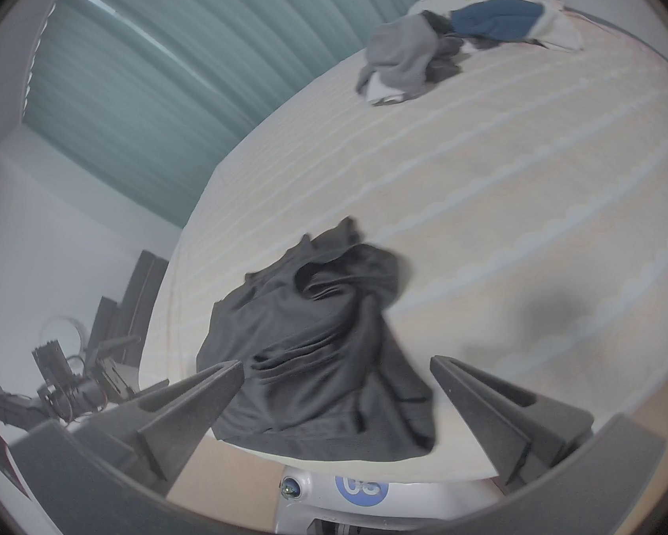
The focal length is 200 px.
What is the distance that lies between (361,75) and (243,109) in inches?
51.80

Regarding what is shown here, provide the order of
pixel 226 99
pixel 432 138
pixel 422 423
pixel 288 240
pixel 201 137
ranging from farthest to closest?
pixel 201 137 → pixel 226 99 → pixel 288 240 → pixel 432 138 → pixel 422 423

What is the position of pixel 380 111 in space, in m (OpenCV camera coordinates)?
(0.088, -0.294, 0.323)

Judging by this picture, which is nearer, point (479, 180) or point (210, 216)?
point (479, 180)

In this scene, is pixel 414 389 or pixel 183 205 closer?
pixel 414 389

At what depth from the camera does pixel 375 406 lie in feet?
0.445

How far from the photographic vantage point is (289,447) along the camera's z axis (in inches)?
6.22

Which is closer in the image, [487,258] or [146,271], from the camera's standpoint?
[487,258]

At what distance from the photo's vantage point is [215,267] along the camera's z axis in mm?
443

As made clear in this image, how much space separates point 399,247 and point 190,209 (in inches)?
97.89

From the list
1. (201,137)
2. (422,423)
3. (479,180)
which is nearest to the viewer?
(422,423)

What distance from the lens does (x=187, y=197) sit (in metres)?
1.802

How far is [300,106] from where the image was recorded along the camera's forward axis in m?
0.701

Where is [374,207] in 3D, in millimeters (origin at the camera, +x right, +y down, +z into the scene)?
(48, -71, 235)

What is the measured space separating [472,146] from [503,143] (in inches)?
1.40

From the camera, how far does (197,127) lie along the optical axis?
4.026 feet

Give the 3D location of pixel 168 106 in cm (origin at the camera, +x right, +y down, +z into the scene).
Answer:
(-126.4, -121.6, 101.2)

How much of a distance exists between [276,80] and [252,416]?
1.696 meters

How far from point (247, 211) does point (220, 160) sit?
155.2cm

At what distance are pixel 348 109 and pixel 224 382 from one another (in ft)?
1.779

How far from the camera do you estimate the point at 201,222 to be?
28.95 inches

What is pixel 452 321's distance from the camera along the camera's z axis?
0.143 meters

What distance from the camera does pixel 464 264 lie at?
15.3cm
